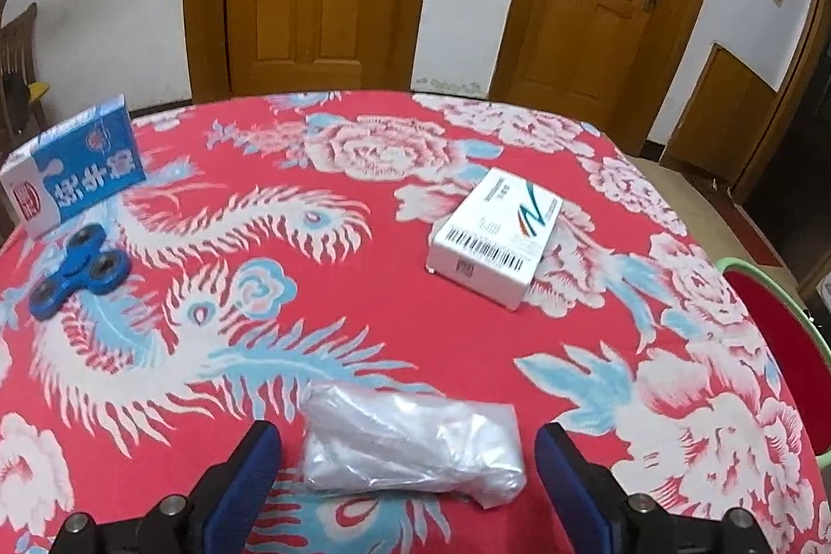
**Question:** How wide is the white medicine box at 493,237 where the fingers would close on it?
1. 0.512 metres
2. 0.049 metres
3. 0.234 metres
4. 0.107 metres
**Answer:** 2. 0.049 metres

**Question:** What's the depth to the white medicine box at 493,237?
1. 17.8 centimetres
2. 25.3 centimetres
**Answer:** 1. 17.8 centimetres

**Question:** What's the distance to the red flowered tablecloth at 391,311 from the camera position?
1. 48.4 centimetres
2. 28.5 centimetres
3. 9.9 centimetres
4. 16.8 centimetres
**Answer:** 4. 16.8 centimetres

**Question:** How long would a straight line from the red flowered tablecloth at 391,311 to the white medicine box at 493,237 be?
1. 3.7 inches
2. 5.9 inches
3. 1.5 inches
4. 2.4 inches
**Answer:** 4. 2.4 inches

